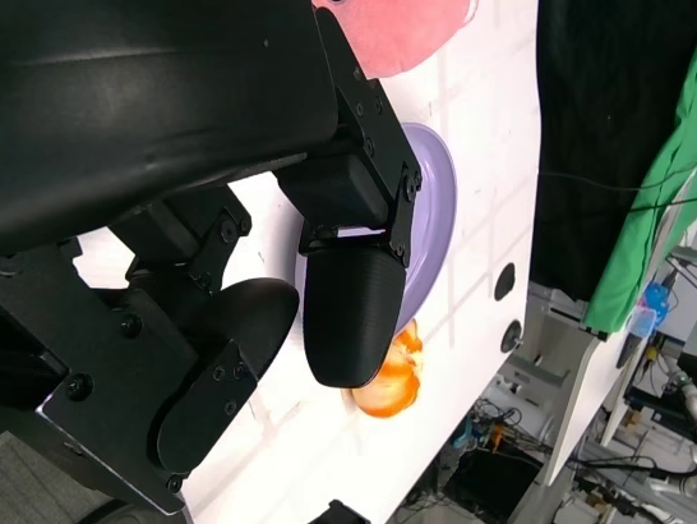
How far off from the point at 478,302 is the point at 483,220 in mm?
125

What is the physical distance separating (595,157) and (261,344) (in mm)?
862

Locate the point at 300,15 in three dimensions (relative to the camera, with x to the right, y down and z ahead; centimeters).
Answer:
(-0.8, -4.3, 8.8)

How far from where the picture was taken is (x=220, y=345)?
99 mm

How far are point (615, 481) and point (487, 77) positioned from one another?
7.045 ft

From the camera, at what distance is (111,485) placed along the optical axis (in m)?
0.084

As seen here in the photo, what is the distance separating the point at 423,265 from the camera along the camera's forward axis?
0.499 m

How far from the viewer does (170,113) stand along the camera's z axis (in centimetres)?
6.3

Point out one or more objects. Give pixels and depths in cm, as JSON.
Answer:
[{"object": "plate", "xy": [427, 228], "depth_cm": 48.8}]

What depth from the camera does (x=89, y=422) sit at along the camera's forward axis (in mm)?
77

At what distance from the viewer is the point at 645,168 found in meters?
0.803

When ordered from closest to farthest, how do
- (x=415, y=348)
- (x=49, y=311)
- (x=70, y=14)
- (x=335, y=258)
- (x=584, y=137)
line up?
(x=70, y=14) < (x=49, y=311) < (x=335, y=258) < (x=415, y=348) < (x=584, y=137)

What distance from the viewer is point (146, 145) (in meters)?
0.061

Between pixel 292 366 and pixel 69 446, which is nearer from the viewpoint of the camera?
pixel 69 446

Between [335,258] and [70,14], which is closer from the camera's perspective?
[70,14]

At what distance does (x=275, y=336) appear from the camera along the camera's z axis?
0.114 metres

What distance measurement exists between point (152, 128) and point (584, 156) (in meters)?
0.899

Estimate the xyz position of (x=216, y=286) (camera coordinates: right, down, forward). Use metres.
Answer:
(-0.031, 0.006, 0.120)
